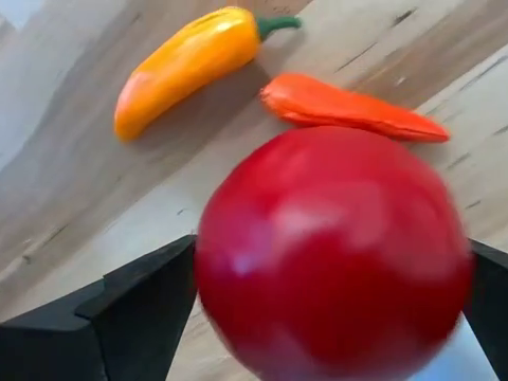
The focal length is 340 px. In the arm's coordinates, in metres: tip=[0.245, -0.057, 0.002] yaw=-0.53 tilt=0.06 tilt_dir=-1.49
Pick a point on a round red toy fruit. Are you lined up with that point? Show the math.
Round red toy fruit: pixel (334, 258)
Spot straight below the gripper: (328, 253)
Gap right in the picture ≈ -0.003 m
Gap up in the picture ≈ 0.018 m
Picture right, in the arm's axes = (cos(yaw), sin(yaw)) = (cos(-0.53), sin(-0.53)) = (0.863, -0.506)
Picture up, in the arm's axes = (-sin(yaw), cos(yaw)) = (0.506, 0.863)
Move = gap right * picture right + gap up * picture up = -0.003 * (0.863, -0.506) + 0.018 * (0.506, 0.863) = (0.007, 0.017) m
Goal = tip + move = (0.245, -0.057) + (0.007, 0.017) = (0.252, -0.040) m
Distance to move = sqrt(0.007^2 + 0.017^2) = 0.018 m
Lined up (within 0.02 m)? 0.018 < 0.02, so yes
